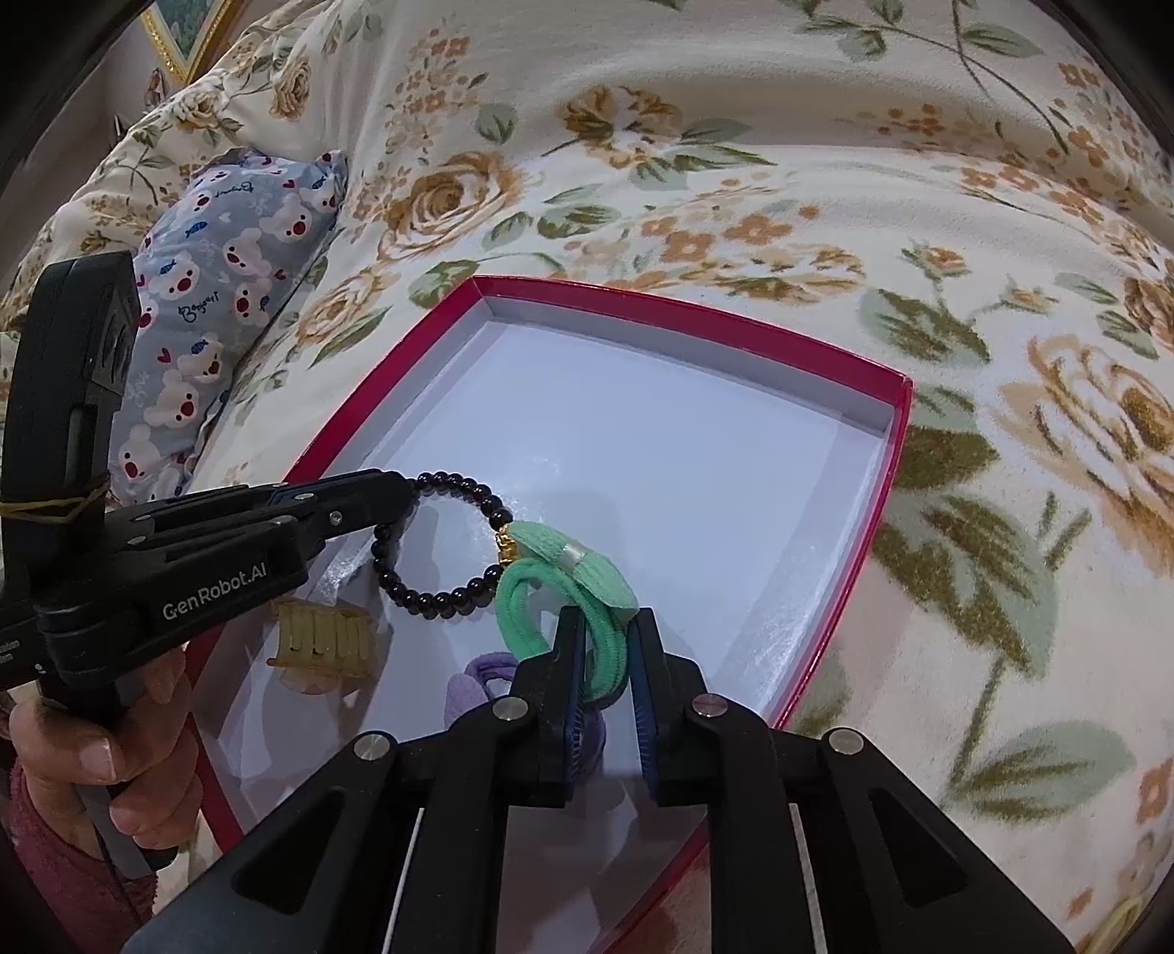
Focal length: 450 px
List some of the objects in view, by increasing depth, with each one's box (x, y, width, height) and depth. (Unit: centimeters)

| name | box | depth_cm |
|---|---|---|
| purple hair tie | [444, 652, 161, 127] | 11.9 |
| yellow hair clip | [267, 597, 108, 97] | 13.1 |
| white red-rimmed box | [188, 277, 725, 677] | 14.4 |

